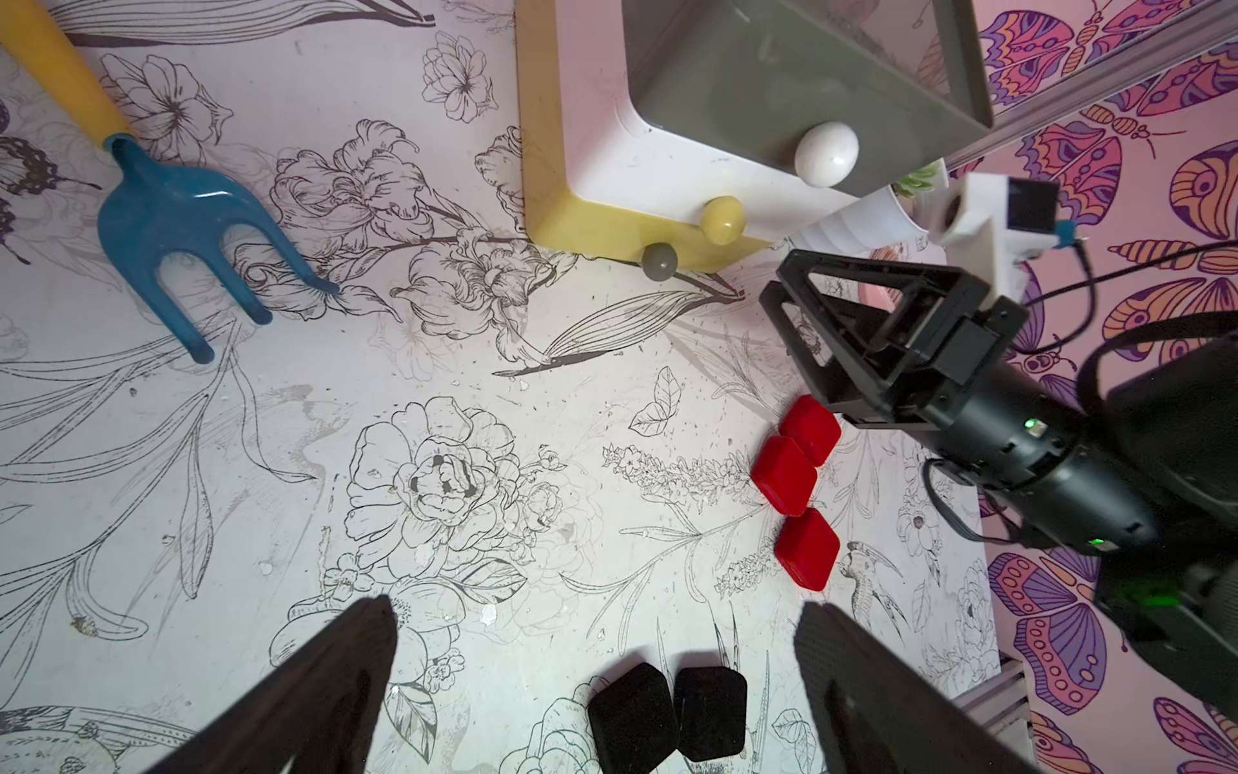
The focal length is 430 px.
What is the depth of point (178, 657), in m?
0.214
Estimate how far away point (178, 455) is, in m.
0.224
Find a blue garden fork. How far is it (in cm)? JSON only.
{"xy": [174, 208], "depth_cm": 22.8}
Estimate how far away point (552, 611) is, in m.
0.305
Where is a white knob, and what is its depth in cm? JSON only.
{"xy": [827, 151], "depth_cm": 21.7}
